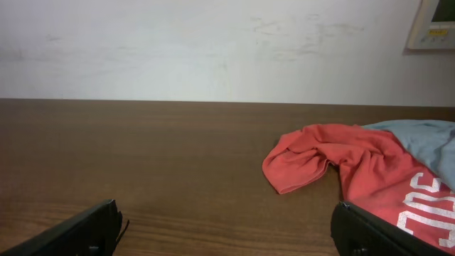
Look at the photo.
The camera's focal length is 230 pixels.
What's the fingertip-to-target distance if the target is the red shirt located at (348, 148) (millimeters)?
Distance is 335 mm.

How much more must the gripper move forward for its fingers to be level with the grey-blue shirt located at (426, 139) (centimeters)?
About 22.7 cm along the axis.

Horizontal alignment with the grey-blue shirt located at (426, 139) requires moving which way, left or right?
Confirmed: right.

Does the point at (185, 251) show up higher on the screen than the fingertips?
No.

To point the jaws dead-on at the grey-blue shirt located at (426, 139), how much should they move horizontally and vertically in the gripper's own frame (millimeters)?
Shift 292 mm right and 82 mm down.

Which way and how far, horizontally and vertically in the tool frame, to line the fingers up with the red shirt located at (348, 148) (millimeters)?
It's 194 mm right and 111 mm down in the gripper's frame.

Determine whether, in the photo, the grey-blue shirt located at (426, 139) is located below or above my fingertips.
The grey-blue shirt located at (426, 139) appears above the fingertips in the photo.

